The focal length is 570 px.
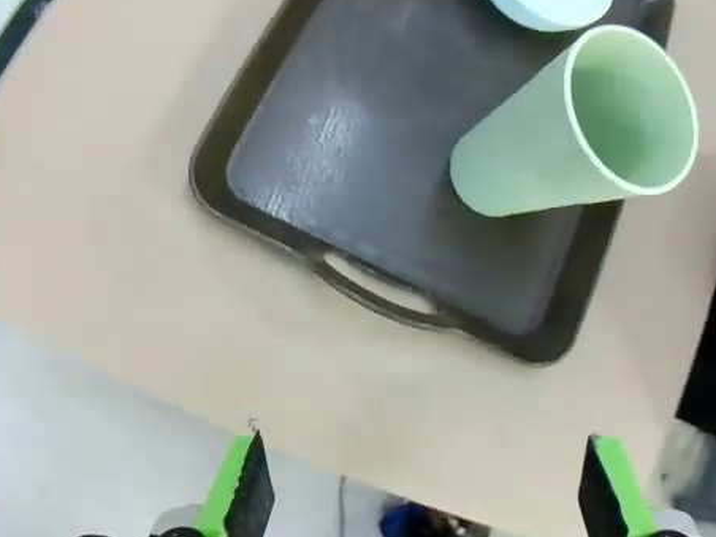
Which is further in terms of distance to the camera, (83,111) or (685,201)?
(685,201)

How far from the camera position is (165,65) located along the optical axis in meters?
0.364

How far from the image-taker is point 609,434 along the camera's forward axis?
42.3 cm

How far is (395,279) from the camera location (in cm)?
38.1

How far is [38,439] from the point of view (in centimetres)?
112.1

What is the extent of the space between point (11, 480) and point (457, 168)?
48.93 inches

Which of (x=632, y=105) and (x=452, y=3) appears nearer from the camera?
(x=632, y=105)

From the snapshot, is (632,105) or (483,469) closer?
(632,105)

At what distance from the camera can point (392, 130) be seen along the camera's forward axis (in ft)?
1.282

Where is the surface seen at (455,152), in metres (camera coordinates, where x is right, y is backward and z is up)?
(0.067, -0.392, 0.081)

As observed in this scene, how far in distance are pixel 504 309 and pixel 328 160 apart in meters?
0.163

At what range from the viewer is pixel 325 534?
1237mm

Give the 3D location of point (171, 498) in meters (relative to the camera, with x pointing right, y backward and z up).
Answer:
(-0.429, -1.183, -0.510)

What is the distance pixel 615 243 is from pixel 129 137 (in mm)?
376

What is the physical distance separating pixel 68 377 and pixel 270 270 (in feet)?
3.295

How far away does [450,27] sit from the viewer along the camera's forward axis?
1.340 feet

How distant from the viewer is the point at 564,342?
0.388 m
